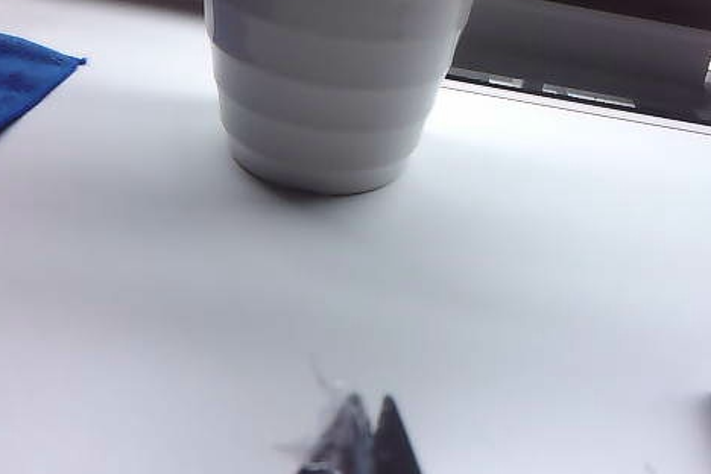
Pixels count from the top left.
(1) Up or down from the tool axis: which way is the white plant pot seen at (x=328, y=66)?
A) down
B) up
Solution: A
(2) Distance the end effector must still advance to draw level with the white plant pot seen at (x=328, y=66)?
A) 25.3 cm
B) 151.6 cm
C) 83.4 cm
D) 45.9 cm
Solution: A
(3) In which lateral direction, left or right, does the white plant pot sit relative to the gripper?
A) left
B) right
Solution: A
